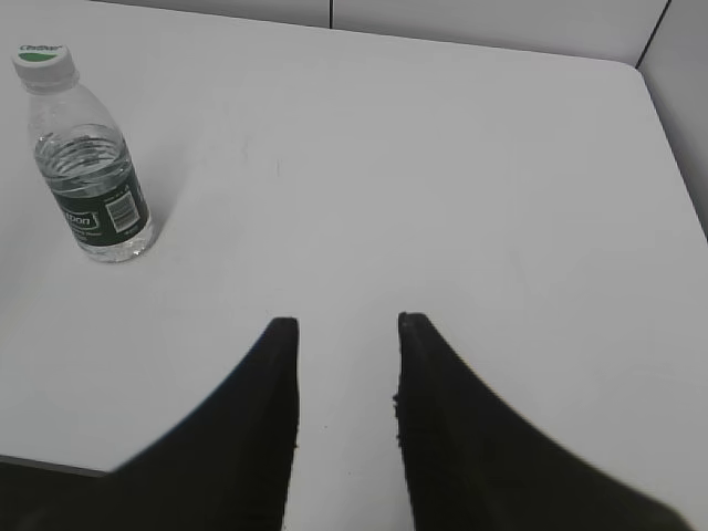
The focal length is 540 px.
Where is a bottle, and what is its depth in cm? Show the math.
Position in the image: (94, 188)
Edges: (38, 45), (124, 261)
Apparent size = sqrt((124 - 38)^2 + (261 - 45)^2) = 232 px
True size ≈ 16.3 cm
Distance from the camera = focal length * true size / apparent size = 540 * 16.3 / 232 = 37.9 cm
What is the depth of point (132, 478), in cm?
6.6
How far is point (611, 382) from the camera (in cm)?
39.1
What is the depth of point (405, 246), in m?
0.46
